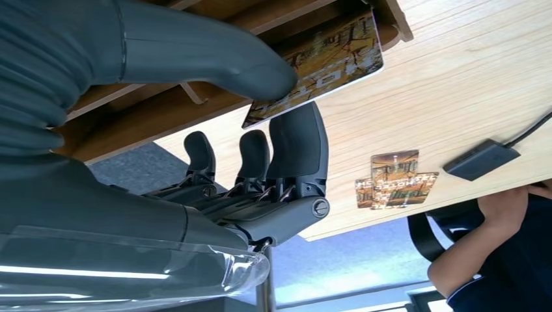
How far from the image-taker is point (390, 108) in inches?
12.22

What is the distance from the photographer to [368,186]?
1.370 ft

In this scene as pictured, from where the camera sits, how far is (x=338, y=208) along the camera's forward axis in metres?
0.45

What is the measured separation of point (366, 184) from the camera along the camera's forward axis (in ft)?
1.35

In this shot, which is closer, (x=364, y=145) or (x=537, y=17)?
(x=537, y=17)

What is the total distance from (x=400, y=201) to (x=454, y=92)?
0.21 meters

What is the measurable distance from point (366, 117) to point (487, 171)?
0.810ft

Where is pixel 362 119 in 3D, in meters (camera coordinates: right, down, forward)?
(0.099, -0.046, 0.317)

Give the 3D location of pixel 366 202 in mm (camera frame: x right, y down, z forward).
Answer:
(146, 69, 449)

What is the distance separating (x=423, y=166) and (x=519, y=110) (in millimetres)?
127

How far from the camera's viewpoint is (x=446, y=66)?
277 mm

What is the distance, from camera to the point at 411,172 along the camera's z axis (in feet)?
1.33

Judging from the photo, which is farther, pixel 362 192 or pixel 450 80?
pixel 362 192

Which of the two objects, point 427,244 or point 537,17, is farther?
point 427,244

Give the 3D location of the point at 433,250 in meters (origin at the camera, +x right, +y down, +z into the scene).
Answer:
(0.406, 0.233, 0.711)

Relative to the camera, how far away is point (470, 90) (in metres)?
0.30

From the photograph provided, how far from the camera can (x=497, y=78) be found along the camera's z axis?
29.6 cm

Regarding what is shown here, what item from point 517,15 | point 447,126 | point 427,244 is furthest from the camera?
point 427,244

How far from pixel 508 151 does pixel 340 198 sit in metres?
0.24

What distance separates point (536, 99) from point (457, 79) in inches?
4.72

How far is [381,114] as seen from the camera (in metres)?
0.32

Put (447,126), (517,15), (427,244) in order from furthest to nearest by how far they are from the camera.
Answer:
(427,244)
(447,126)
(517,15)
